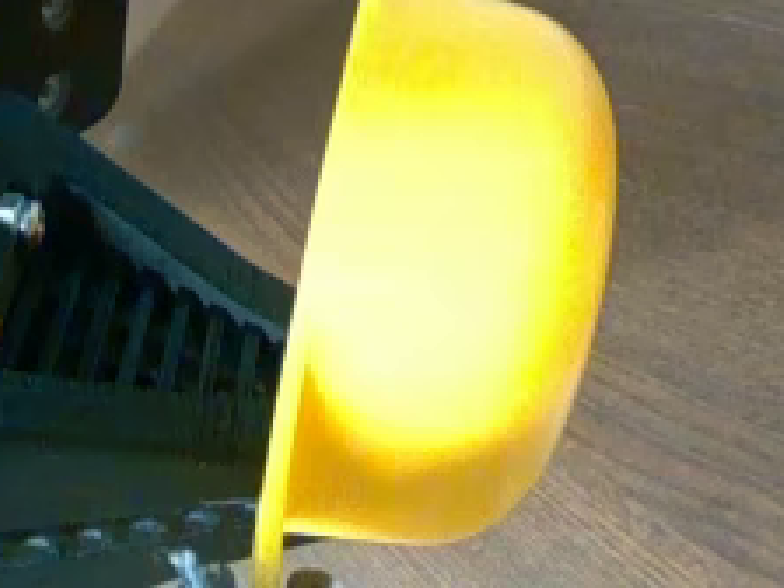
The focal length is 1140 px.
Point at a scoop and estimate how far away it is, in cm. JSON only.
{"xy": [467, 197], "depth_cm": 10.5}
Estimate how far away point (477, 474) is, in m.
0.108
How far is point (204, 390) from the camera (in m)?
0.140
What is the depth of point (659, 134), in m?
0.430
